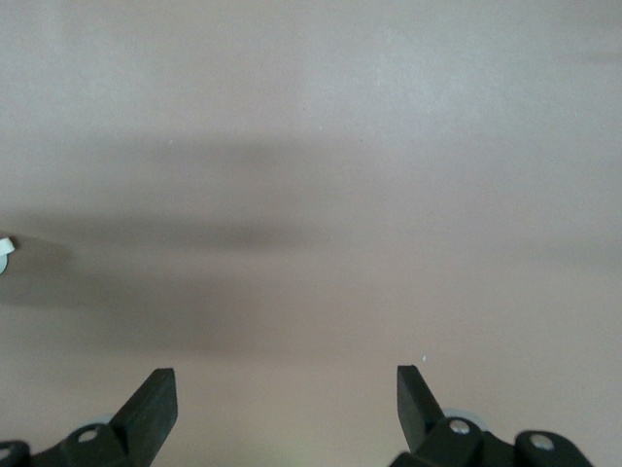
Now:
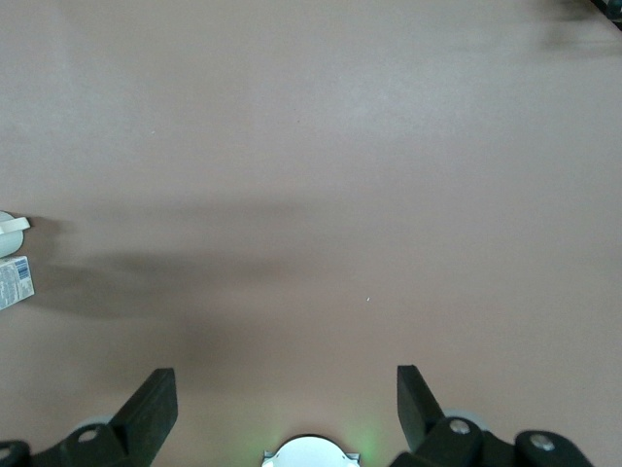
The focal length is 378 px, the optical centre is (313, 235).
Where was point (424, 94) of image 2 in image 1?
[528, 117]
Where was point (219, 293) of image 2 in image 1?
[242, 339]
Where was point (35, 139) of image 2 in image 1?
[20, 142]
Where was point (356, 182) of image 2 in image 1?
[424, 222]
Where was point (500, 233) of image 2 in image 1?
[597, 294]
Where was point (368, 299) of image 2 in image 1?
[423, 358]
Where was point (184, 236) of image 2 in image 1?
[203, 272]
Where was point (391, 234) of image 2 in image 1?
[460, 287]
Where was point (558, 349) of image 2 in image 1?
out of view
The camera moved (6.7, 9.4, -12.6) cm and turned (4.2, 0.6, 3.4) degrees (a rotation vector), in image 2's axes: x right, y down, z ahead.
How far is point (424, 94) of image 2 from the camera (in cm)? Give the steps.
Match in image 1: (528, 117)
Lens distortion: small
With the camera's turn undone = (528, 117) rotated by (-4.2, -0.6, -3.4) degrees = (512, 135)
Parallax in x = 512 - 424 = 88 px
Pixels from centre = 512 - 313 = 199 px
Depth = (focal length * move right - pixels from centre * move ahead) / parallax = (378 * 6.7 - 199 * (-12.6)) / 88 = (2532.6 - (-2507.4)) / 88 = 5040 / 88 = 57.3 cm
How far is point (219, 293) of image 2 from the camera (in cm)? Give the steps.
Match in image 1: (242, 339)
Lens distortion: small
With the camera's turn undone = (242, 339) rotated by (-4.2, -0.6, -3.4) degrees = (243, 374)
Parallax in y = 374 - 293 = 81 px
Pixels from centre = 374 - 235 = 139 px
Depth = (focal length * move down - pixels from centre * move ahead) / parallax = (378 * 9.4 - 139 * (-12.6)) / 81 = (3553.2 - (-1751.4)) / 81 = 5304.6 / 81 = 65.5 cm
